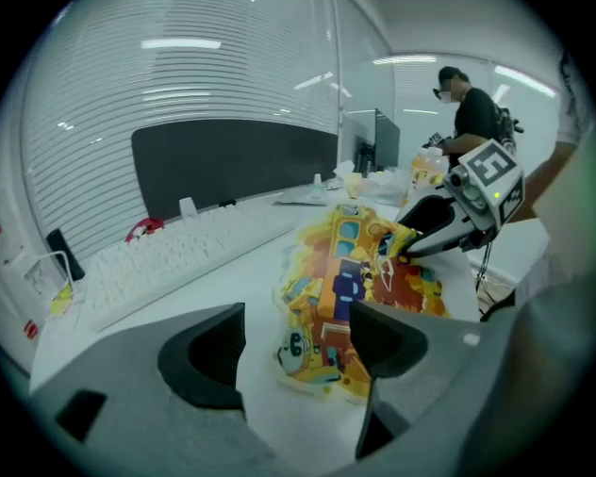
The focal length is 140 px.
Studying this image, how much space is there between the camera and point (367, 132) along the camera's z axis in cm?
88.3

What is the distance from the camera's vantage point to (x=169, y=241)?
181mm

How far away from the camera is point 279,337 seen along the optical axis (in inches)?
4.49

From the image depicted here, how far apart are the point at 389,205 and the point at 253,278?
1.555 feet

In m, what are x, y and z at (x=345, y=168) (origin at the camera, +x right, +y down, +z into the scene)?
(0.229, -0.338, 0.623)

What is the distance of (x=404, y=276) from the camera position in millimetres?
161

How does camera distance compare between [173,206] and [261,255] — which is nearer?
[261,255]

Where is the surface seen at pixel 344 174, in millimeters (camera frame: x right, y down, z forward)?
(220, -301, 619)

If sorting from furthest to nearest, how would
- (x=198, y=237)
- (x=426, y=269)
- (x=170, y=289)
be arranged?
1. (x=198, y=237)
2. (x=426, y=269)
3. (x=170, y=289)

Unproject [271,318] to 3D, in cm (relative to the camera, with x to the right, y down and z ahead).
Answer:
(-2.7, 8.0, 13.1)

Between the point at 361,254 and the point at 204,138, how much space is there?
44.7 cm

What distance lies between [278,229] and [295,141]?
42.3cm

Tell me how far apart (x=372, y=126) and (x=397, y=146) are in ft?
1.015

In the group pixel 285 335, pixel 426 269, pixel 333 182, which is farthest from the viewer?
pixel 333 182

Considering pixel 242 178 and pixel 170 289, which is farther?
pixel 242 178

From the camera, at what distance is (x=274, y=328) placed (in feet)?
0.398

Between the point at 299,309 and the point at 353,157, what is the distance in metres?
1.030

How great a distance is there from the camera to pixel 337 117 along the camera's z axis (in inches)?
24.07

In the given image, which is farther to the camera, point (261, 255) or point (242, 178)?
point (242, 178)

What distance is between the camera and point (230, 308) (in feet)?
0.237

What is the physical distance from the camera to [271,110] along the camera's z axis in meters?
0.395

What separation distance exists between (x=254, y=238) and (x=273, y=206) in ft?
0.667

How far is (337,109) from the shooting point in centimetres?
58.9
